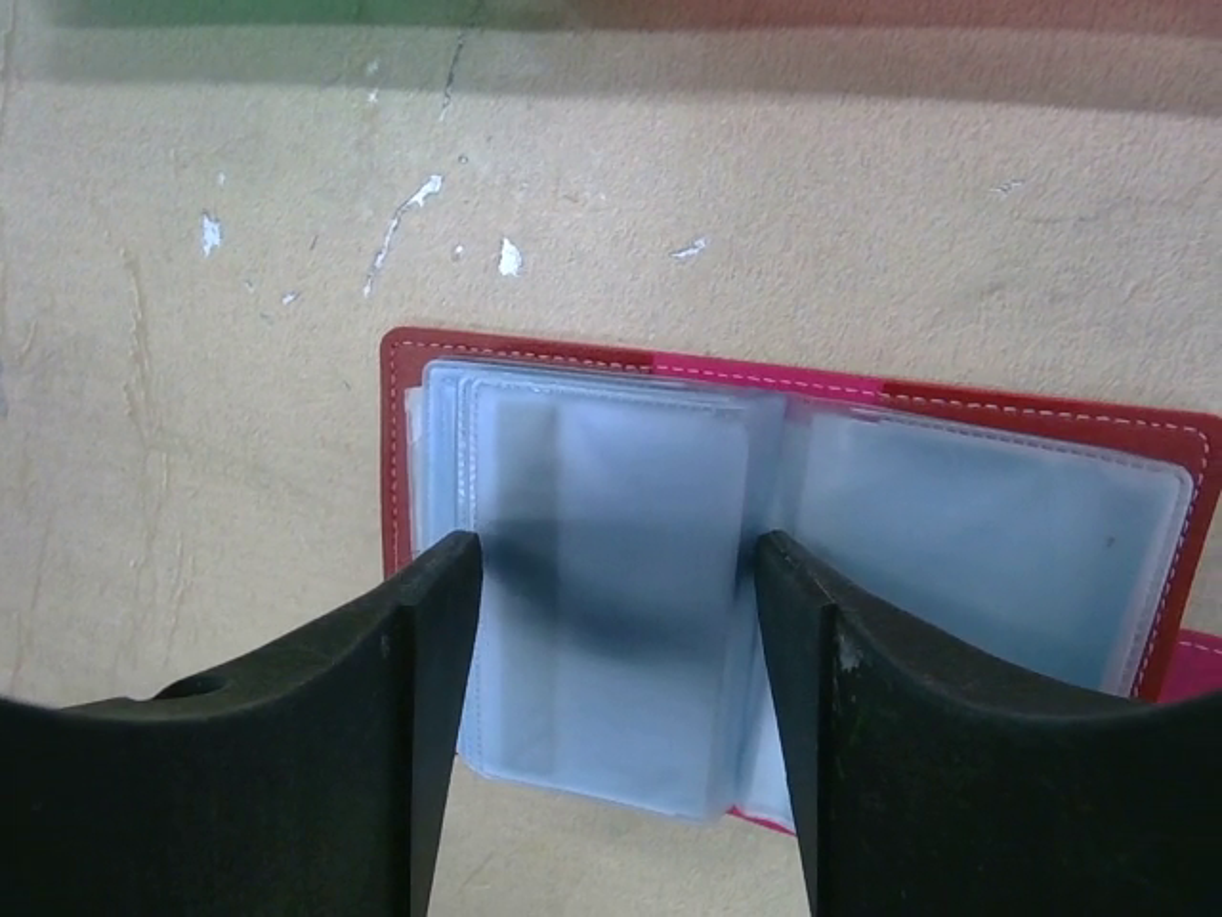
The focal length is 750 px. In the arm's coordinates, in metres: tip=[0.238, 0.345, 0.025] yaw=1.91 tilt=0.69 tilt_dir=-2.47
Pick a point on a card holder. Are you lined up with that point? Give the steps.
Card holder: at (617, 495)
Where the gripper would land, going straight down: (617, 548)
Gap right in the picture ≈ 0.001 m
Gap up in the picture ≈ 0.013 m
Picture right, in the arm's axes = (cos(yaw), sin(yaw)) = (cos(1.91), sin(1.91)) = (-0.333, 0.943)
Picture up, in the arm's axes = (-sin(yaw), cos(yaw)) = (-0.943, -0.333)
Move = gap right × picture right + gap up × picture up = 0.001 × (-0.333, 0.943) + 0.013 × (-0.943, -0.333) = (-0.013, -0.003) m
New position = tip + move = (0.238, 0.345) + (-0.013, -0.003) = (0.225, 0.342) m
Distance to move = √((-0.013)² + (-0.003)²) = 0.013 m
Lined up (within 0.02 m)? 0.013 < 0.02, so yes
